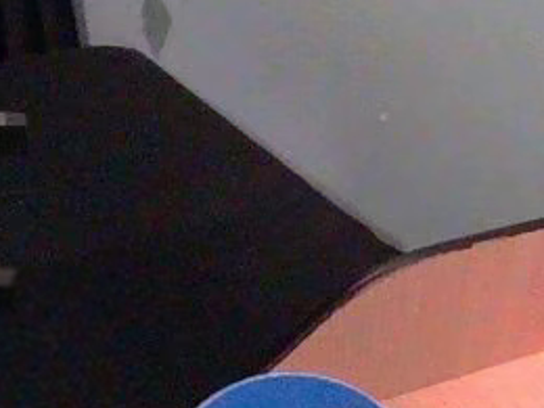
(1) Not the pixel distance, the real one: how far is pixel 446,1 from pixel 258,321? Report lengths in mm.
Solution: I'd say 193 mm.
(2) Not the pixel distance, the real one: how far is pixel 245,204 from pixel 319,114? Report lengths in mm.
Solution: I'd say 78 mm.
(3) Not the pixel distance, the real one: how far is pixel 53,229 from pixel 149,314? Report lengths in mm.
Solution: I'd say 115 mm.
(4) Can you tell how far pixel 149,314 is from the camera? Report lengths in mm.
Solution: 454 mm or so.
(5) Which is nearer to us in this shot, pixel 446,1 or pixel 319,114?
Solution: Pixel 446,1 is closest.
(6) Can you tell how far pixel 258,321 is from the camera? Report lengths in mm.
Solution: The camera is 449 mm from pixel 258,321.
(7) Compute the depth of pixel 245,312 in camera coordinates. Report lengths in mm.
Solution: Somewhere near 455 mm.
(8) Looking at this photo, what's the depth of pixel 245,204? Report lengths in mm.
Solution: About 557 mm.
